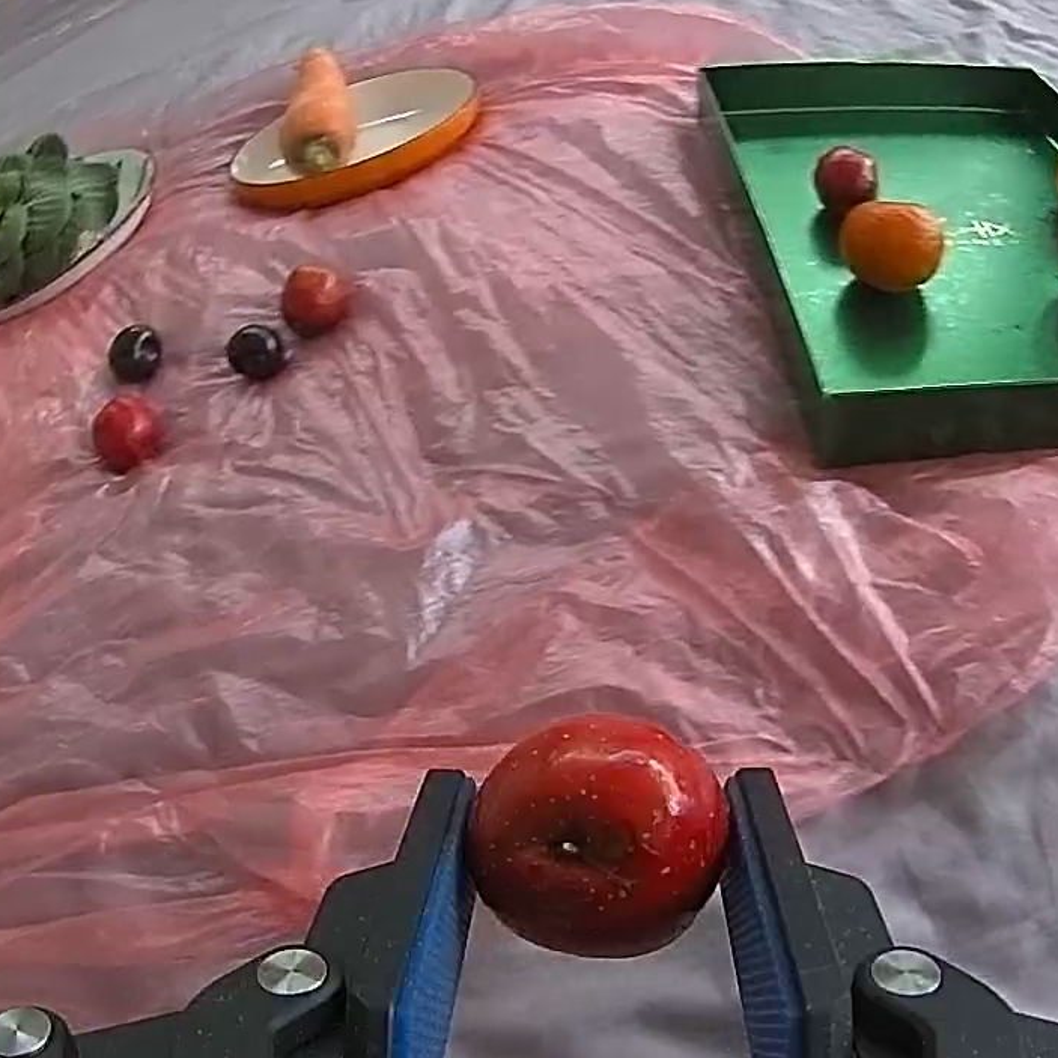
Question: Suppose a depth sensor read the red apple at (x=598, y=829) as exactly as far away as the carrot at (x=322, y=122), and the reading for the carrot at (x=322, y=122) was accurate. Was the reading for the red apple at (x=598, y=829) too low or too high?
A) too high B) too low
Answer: A)

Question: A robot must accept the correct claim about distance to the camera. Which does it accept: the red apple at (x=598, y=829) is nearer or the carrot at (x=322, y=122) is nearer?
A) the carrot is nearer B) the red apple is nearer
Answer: B)

